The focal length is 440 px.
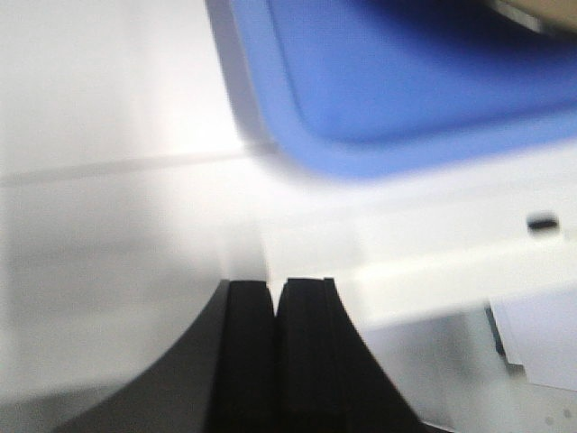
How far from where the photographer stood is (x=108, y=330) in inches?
6.93

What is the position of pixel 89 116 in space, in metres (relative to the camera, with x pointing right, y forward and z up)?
(-0.082, 0.196, 0.035)

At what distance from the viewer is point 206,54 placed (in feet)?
0.69

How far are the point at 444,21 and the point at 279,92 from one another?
0.10m

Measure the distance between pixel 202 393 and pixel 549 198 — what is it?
0.664 feet

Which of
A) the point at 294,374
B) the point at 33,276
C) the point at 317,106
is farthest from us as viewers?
the point at 317,106

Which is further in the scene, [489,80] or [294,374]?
[489,80]

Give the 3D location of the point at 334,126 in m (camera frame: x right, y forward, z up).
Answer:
(0.025, 0.196, 0.031)

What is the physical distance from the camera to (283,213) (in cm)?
19.6

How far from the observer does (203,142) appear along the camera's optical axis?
200mm

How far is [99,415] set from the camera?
63mm

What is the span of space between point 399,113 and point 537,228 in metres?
0.08

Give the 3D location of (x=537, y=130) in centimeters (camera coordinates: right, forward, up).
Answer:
(10.8, 18.7, 2.8)

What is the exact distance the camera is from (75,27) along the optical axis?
0.678 feet

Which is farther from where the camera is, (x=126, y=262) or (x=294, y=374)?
(x=126, y=262)

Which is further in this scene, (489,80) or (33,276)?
(489,80)

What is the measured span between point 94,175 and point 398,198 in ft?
0.44

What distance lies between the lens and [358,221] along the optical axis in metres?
0.20

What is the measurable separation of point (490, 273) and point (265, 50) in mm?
138

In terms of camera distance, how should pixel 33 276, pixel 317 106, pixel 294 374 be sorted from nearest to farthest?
pixel 294 374
pixel 33 276
pixel 317 106

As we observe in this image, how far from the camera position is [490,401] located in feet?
3.01

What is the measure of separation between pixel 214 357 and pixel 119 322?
11.2 centimetres

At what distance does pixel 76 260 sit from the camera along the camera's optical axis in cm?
17.9
